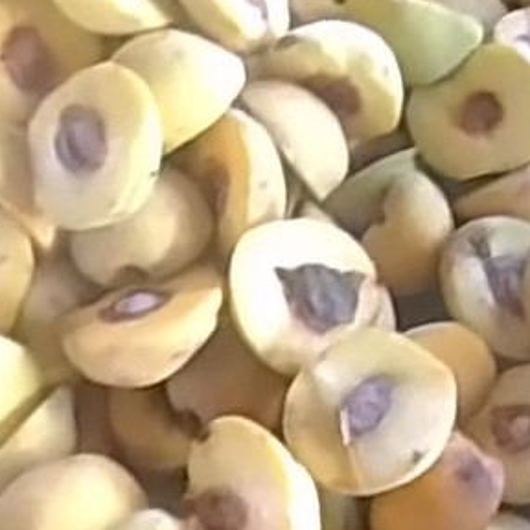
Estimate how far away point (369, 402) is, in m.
0.44
